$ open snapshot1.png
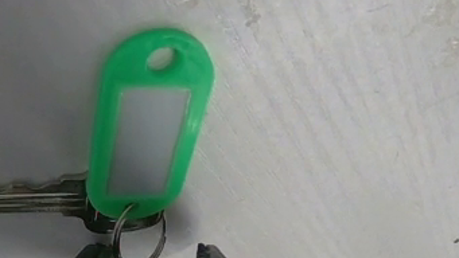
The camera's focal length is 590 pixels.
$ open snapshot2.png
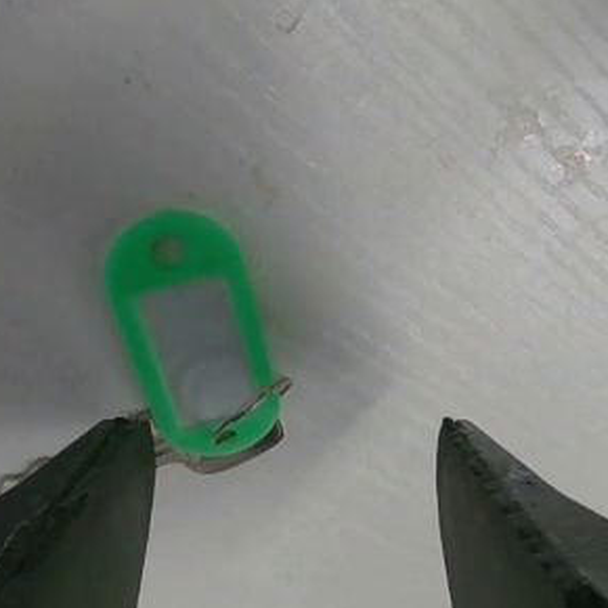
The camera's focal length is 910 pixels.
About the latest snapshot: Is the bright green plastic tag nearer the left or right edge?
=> Left
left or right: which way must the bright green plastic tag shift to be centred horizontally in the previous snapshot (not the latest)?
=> Right
